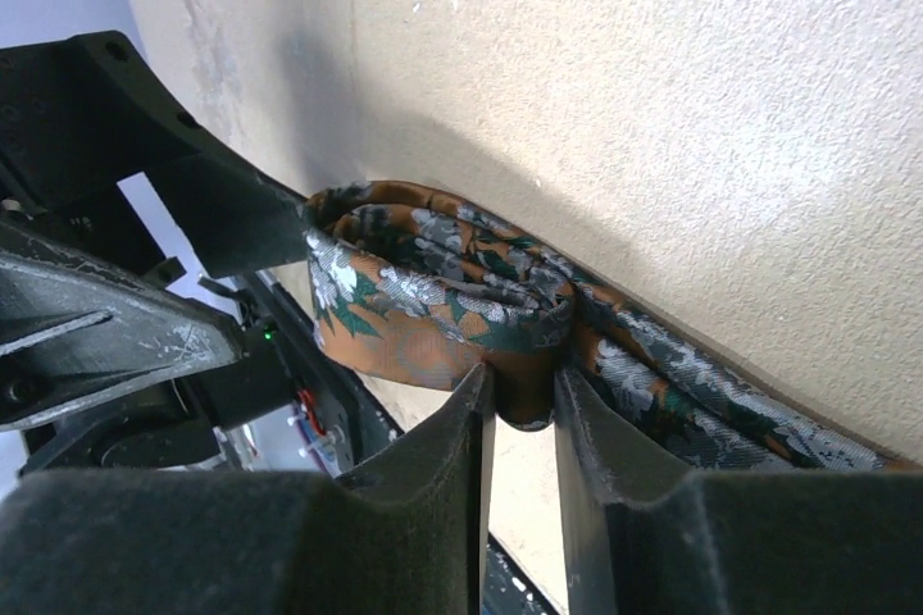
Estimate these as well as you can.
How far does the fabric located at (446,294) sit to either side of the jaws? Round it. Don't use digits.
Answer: left two centimetres
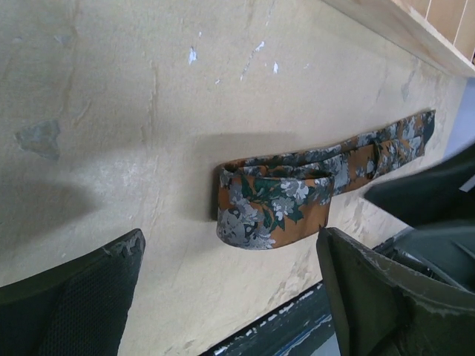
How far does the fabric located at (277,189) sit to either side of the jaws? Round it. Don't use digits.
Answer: right two centimetres
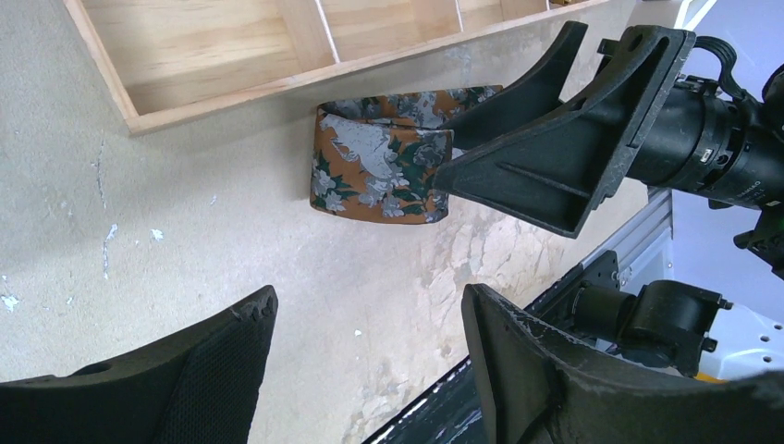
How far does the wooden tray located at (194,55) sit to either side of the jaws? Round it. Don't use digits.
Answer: left eleven centimetres
